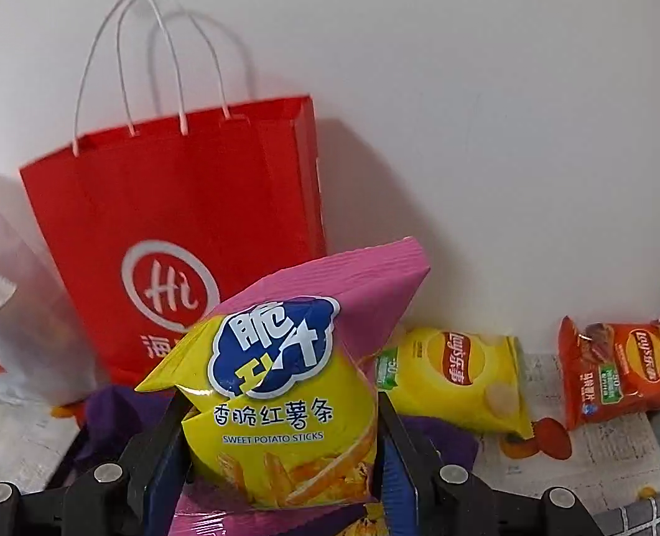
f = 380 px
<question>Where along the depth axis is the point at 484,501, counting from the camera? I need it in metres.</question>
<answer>0.064 metres</answer>
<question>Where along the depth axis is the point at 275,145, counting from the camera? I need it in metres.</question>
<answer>0.200 metres</answer>
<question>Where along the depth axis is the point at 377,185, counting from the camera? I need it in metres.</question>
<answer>0.329 metres</answer>
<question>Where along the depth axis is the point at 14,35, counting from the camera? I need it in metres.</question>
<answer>0.237 metres</answer>
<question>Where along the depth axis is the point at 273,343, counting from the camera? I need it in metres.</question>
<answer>0.089 metres</answer>
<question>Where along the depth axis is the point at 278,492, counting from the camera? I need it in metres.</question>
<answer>0.084 metres</answer>
